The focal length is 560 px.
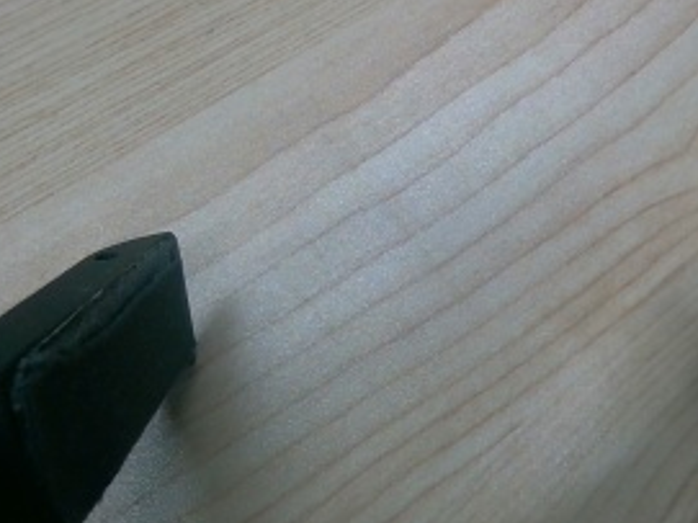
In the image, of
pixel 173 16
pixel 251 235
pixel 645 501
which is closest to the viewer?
pixel 645 501

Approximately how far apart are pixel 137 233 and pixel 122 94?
3.3 cm

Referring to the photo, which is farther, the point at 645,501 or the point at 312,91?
the point at 312,91

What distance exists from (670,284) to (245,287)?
0.077 metres

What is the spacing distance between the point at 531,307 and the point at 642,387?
0.023 m

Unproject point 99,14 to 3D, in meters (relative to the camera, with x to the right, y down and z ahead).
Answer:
(-0.055, -0.055, 0.132)

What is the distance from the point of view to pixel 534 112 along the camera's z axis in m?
0.111

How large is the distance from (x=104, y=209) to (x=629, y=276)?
0.327 feet

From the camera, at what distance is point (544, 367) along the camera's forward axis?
9.3cm

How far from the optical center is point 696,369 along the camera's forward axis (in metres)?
0.089

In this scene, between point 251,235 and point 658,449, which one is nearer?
point 658,449

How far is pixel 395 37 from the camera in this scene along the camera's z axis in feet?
0.400

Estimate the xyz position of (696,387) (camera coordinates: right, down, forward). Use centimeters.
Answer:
(5.9, 2.2, 8.8)

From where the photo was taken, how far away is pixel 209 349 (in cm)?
10.1

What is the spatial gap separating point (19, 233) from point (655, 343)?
118 millimetres

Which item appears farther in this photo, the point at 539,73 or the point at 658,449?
the point at 539,73

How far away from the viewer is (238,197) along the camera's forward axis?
0.111 metres

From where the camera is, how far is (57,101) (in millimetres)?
124

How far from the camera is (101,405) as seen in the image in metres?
0.066

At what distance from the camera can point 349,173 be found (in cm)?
11.0

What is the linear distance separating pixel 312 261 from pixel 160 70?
5.6 cm

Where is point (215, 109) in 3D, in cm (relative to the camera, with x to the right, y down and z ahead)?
(-2.7, -3.1, 11.9)

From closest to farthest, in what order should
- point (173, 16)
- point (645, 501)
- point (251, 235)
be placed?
point (645, 501) < point (251, 235) < point (173, 16)
